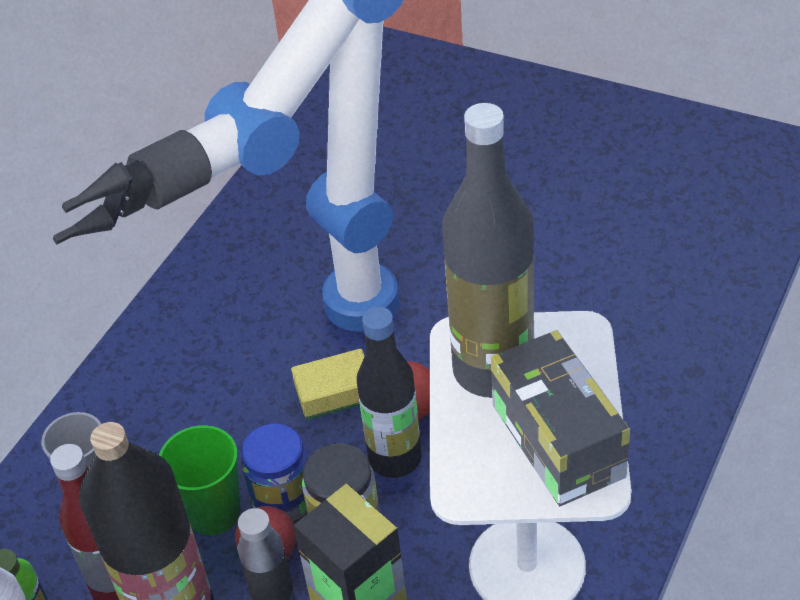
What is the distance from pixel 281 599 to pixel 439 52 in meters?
0.933

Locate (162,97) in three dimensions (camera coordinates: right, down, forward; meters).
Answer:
(-0.589, -0.502, 3.522)

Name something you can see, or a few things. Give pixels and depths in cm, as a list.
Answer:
- cup (204, 466): 153.8 cm
- bottle (263, 558): 138.2 cm

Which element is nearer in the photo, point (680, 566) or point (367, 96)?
point (367, 96)

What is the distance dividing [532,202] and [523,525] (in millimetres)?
566

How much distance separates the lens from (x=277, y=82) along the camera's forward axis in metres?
1.433

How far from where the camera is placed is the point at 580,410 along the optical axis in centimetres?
118.6

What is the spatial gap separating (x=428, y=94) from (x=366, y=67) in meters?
0.546

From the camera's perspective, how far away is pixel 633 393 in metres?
1.620

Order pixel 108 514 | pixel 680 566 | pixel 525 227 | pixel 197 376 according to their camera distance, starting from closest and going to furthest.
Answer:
1. pixel 525 227
2. pixel 108 514
3. pixel 197 376
4. pixel 680 566

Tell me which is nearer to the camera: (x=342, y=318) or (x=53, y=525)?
(x=53, y=525)

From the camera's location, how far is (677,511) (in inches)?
59.38

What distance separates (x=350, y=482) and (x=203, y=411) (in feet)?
0.957

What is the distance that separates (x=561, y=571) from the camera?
1460 mm

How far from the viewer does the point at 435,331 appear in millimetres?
1351

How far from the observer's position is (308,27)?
141.8 centimetres

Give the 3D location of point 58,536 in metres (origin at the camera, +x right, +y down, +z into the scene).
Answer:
(-0.371, 0.257, 1.544)

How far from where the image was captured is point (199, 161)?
141.2 cm
